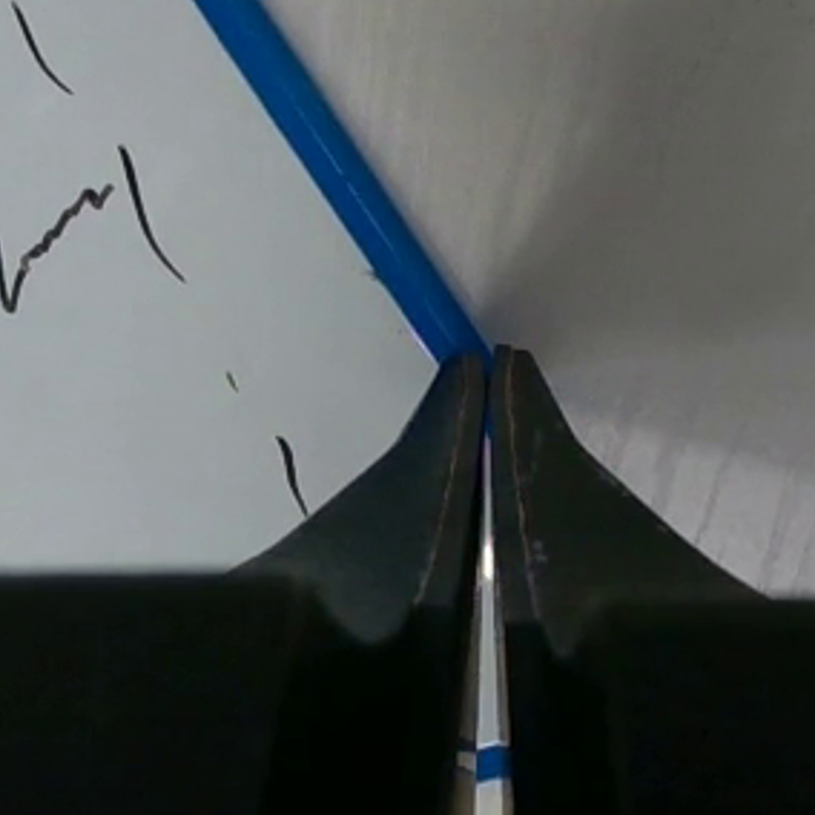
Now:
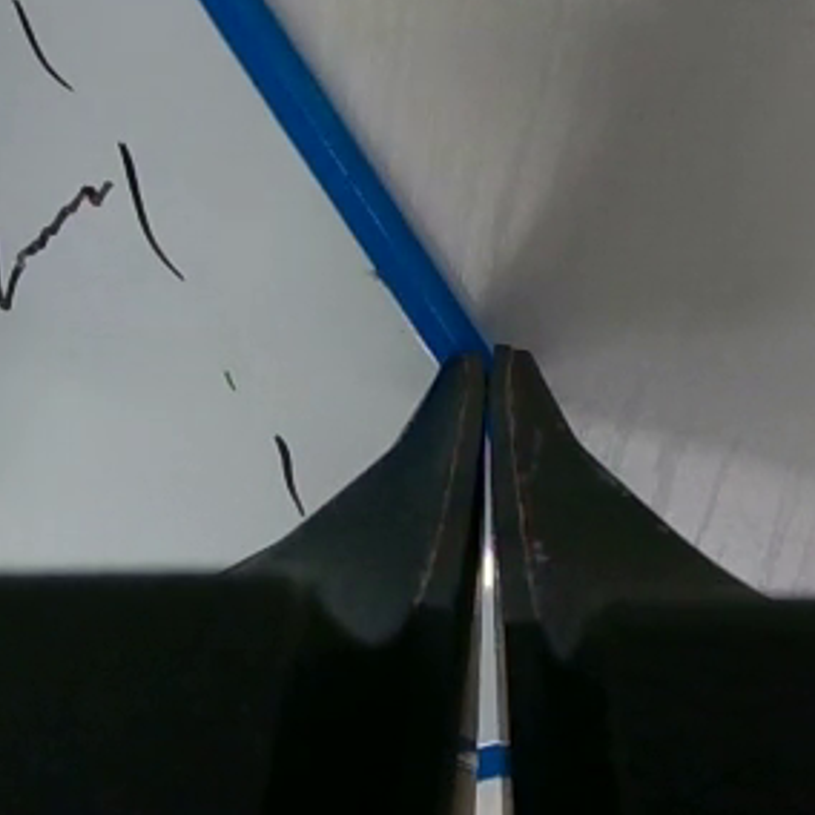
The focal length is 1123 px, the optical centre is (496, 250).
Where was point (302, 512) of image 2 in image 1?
[304, 512]
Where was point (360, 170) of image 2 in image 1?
[359, 169]
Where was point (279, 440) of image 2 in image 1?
[282, 441]
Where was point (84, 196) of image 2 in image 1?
[86, 199]
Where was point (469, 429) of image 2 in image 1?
on the gripper
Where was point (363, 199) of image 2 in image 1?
[362, 197]
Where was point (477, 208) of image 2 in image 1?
[476, 207]
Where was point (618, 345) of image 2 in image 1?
[617, 345]
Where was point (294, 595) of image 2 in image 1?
on the gripper
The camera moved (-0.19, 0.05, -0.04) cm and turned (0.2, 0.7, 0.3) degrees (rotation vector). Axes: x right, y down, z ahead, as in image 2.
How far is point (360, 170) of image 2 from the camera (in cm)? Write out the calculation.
Match in image 1: (359, 169)
Lens distortion: small
Without the rotation = (359, 169) rotated by (-0.2, -0.7, -0.3) degrees = (345, 174)
Shift in x = 345 - 360 = -15 px
Pixels from centre = 345 - 496 = -151 px
Depth = (focal length * move right - pixels from centre * move ahead) / shift = (1123 * (-0.19) - (-151) * (-0.04)) / (-15) = (-213.37 - 6.04) / (-15) = -219.41 / (-15) = 14.6 cm
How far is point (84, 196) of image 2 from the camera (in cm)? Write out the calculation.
Match in image 1: (86, 199)
Lens distortion: small
Without the rotation = (86, 199) rotated by (-0.2, -0.7, -0.3) degrees = (70, 205)
Shift in x = 70 - 84 = -14 px
Pixels from centre = 70 - 496 = -426 px
Depth = (focal length * move right - pixels from centre * move ahead) / shift = (1123 * (-0.19) - (-426) * (-0.04)) / (-14) = (-213.37 - 17.04) / (-14) = -230.41 / (-14) = 16.5 cm
